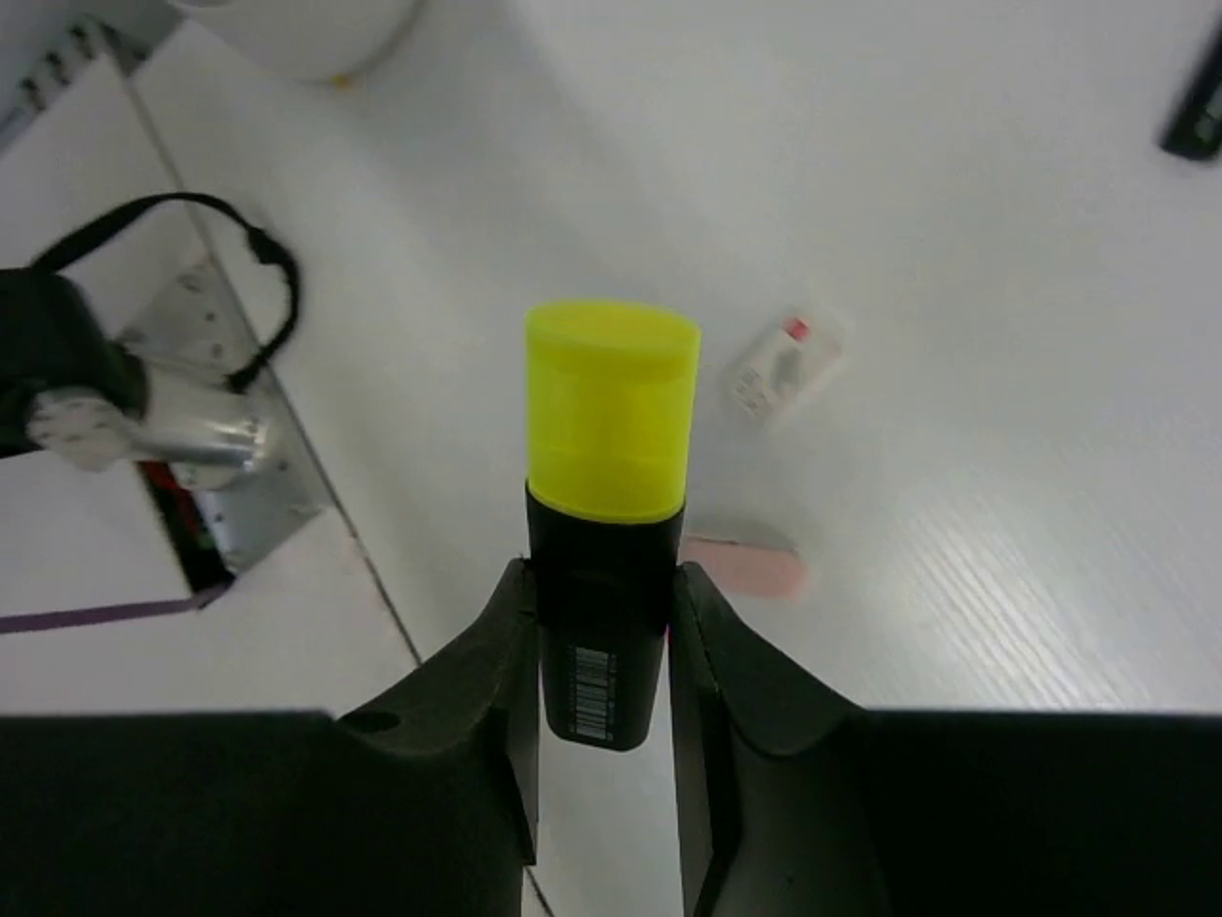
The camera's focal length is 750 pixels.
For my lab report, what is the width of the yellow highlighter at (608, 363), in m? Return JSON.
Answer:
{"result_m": 0.027}
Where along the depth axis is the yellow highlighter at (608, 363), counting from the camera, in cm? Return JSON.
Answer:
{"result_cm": 10.9}
